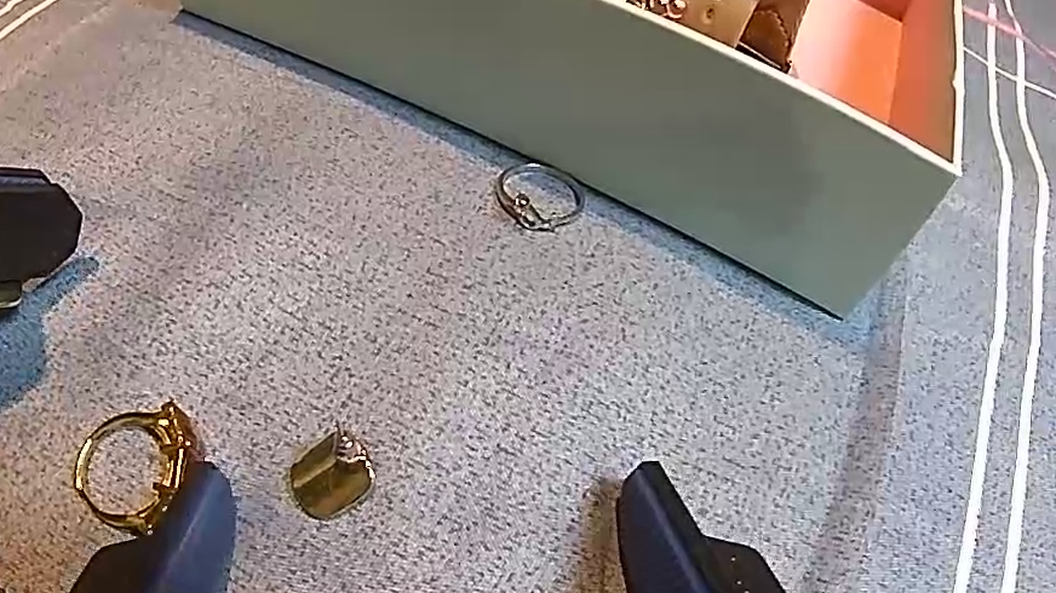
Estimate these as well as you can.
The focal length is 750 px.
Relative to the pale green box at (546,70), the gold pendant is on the left in the image.
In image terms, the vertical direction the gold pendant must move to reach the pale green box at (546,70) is up.
